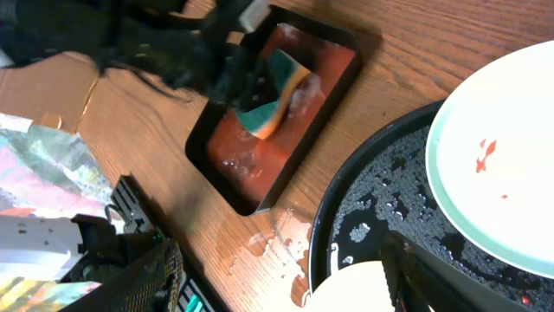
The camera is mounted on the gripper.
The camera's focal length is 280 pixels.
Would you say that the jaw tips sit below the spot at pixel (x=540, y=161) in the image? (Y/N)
Y
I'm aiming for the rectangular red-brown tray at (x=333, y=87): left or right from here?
right
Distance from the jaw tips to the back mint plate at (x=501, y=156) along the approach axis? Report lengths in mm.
154
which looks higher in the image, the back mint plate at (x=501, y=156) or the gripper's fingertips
the back mint plate at (x=501, y=156)
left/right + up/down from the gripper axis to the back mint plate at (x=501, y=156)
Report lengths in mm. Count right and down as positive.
201, 33
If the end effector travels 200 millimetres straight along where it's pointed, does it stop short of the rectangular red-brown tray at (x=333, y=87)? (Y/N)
Y
